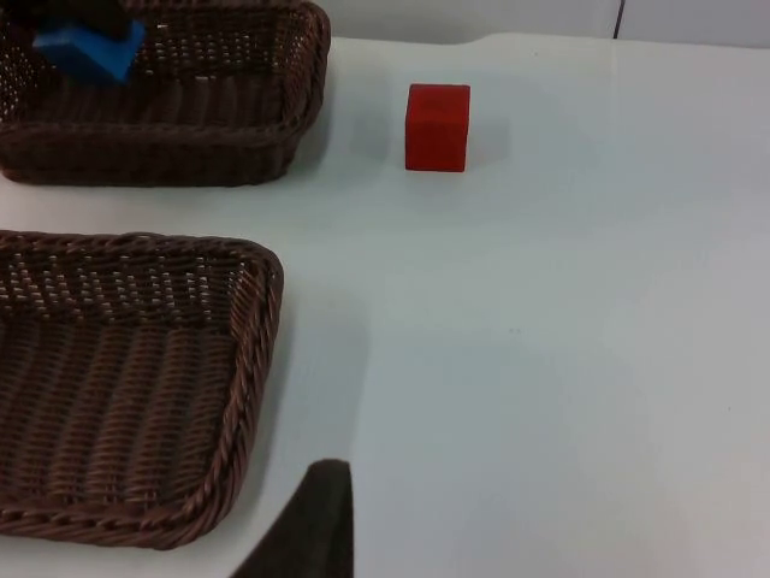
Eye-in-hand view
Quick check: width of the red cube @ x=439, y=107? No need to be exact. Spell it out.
five centimetres

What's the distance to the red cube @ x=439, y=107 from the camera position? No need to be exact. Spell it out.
fifty-seven centimetres

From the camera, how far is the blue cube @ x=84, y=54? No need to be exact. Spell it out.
fifty-three centimetres

